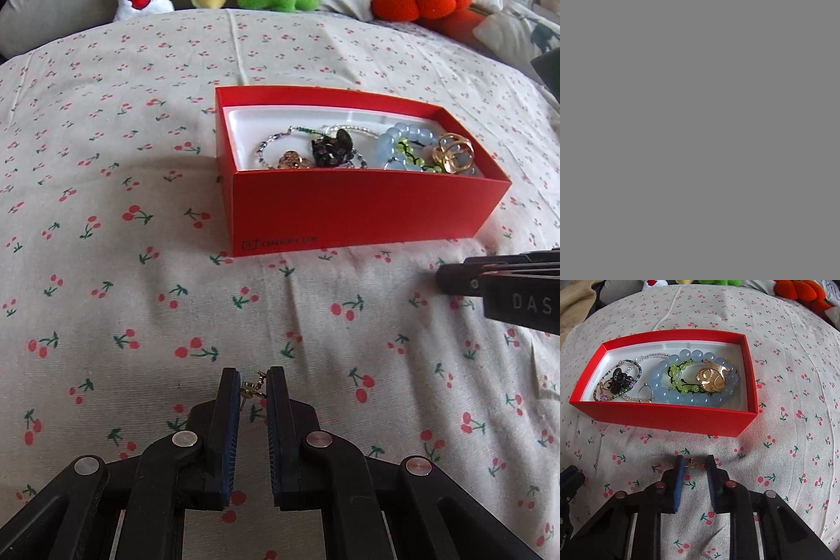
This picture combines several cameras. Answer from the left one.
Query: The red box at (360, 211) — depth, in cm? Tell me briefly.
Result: The range from the camera to the red box at (360, 211) is 16.0 cm.
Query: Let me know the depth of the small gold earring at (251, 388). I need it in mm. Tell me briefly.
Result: Measured from the camera, the small gold earring at (251, 388) is 131 mm away.
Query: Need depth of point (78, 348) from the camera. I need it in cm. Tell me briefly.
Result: Looking through the camera, point (78, 348) is about 12.8 cm away.
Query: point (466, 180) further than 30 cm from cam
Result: No.
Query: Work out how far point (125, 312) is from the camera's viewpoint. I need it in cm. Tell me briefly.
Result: Point (125, 312) lies at roughly 14.1 cm from the camera.
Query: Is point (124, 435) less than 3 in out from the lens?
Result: No.
